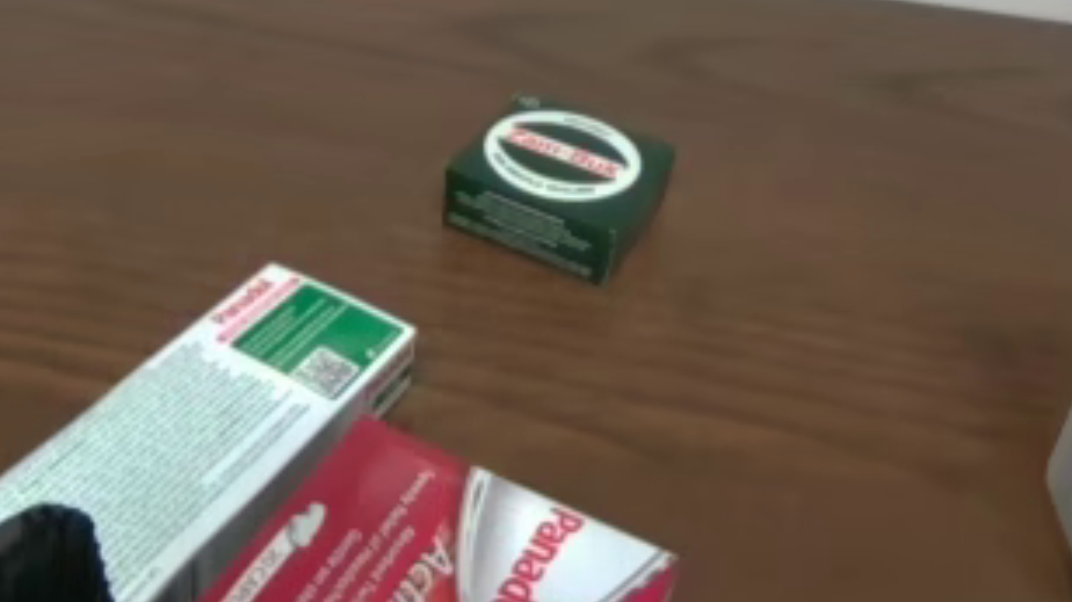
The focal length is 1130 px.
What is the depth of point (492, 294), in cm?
37.2
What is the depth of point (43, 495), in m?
0.252
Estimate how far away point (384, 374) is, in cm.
31.0
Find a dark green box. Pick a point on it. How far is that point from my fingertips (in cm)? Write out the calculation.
Where the fingertips would meet: pixel (606, 560), depth ≈ 9.5 cm
Dark green box: pixel (558, 179), depth ≈ 38.9 cm
Forward = object depth − fingertip depth = 38.9 − 9.5 = 29.4 cm
Right of the fingertips ≈ -1.9 cm
Down from the fingertips ≈ -2.7 cm
Distance = √(forward² + right² + down²) = √(29.4² + (-1.9)² + (-2.7)²) = 29.6 cm
